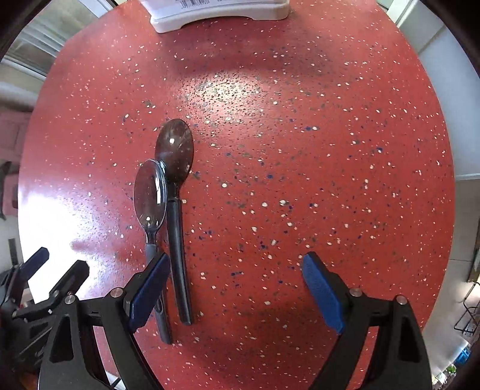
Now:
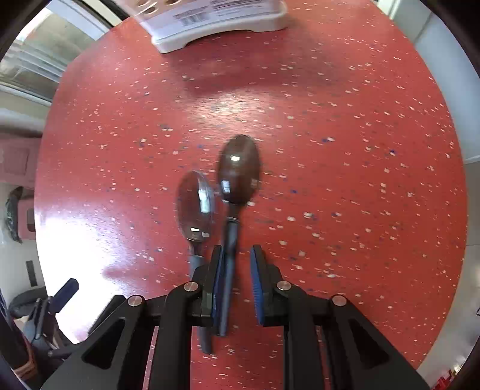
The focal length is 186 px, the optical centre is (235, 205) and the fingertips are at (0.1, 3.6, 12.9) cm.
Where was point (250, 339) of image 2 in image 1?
[216, 328]
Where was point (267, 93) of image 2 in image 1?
[255, 77]
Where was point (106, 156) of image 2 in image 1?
[89, 130]
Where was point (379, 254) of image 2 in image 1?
[356, 252]
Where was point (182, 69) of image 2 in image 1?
[175, 49]
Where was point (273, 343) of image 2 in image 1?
[240, 334]
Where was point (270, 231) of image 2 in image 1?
[241, 215]
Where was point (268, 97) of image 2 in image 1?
[255, 81]
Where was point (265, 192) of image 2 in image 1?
[240, 175]
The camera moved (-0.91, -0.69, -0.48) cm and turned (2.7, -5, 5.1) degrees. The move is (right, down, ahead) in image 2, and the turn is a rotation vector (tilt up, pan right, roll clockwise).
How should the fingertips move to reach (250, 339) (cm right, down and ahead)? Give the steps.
In image 1: (216, 328)
Lens distortion: too large to triangulate
Depth ≈ 14.2 cm
Right of the camera ≈ 1.4 cm
Down from the camera ≈ 12.7 cm
From the fingertips = (right, down, depth) − fingertips = (1.4, 12.7, 14.2) − (0.1, 3.6, 12.9) = (1.3, 9.1, 1.3) cm
Between the fingers? no
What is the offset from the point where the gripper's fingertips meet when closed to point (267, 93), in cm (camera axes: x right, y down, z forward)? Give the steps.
In image 1: (255, 77)
Lens distortion: too large to triangulate
Depth ≈ 14.0 cm
Right of the camera ≈ 2.8 cm
Down from the camera ≈ -9.8 cm
From the fingertips = (right, down, depth) − fingertips = (2.8, -9.8, 14.0) − (0.1, 3.6, 12.9) = (2.7, -13.4, 1.1) cm
Between the fingers? no
